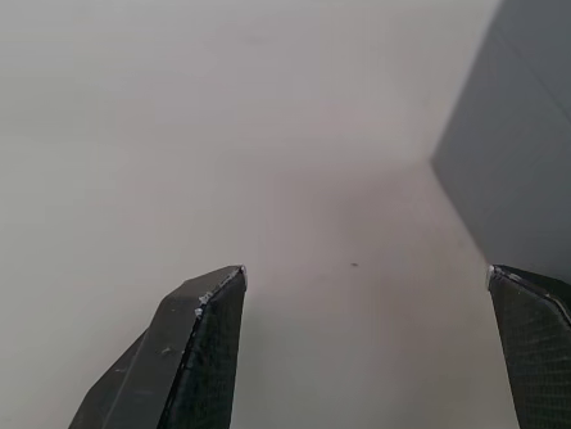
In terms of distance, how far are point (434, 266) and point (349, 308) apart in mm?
23

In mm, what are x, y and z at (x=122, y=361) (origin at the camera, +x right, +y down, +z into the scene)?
(-21, 19, 66)

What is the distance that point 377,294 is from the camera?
110 mm

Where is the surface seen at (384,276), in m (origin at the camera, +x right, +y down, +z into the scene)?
(0.022, 0.014, 0.113)

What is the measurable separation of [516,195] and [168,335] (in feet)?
0.23

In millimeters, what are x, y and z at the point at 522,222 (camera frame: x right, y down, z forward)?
(47, 2, 97)

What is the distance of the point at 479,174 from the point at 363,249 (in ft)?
0.10

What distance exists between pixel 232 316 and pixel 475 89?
66 millimetres

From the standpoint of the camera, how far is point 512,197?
9.9 cm

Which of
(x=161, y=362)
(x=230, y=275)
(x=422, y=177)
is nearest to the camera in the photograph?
(x=161, y=362)

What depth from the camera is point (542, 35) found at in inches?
3.24

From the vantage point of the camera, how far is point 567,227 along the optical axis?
0.280 ft

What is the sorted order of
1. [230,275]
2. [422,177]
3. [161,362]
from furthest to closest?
[422,177] → [230,275] → [161,362]

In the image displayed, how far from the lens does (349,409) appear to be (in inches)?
3.75

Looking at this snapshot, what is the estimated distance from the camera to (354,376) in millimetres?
99

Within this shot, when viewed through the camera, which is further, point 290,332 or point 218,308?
point 290,332

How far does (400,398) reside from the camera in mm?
96

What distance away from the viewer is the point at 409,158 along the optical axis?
135 mm

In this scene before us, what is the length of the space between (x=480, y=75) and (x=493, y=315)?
0.166 feet

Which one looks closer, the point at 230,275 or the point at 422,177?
the point at 230,275

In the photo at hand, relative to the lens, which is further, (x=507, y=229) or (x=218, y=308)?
(x=507, y=229)

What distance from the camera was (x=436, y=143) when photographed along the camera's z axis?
0.452 ft
